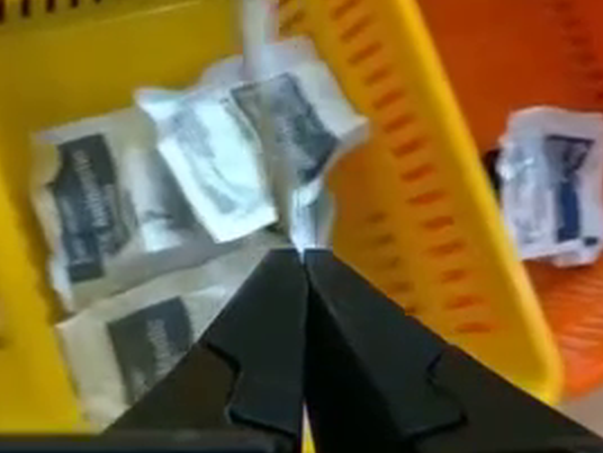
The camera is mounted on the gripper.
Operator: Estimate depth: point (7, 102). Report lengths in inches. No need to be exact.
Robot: It's about 7 inches away.
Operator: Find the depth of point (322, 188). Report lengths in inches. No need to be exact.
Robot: Approximately 8 inches.
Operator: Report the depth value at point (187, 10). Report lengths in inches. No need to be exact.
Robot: Looks like 9 inches.
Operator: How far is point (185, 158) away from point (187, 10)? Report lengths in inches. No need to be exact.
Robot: They're about 2 inches apart.
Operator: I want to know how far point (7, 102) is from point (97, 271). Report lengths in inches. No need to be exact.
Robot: roughly 2 inches
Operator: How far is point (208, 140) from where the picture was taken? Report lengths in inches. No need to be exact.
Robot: 7 inches, roughly.
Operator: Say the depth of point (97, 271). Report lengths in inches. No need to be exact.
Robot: Roughly 7 inches from the viewpoint.
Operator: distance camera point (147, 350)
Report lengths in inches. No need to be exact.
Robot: Roughly 7 inches.
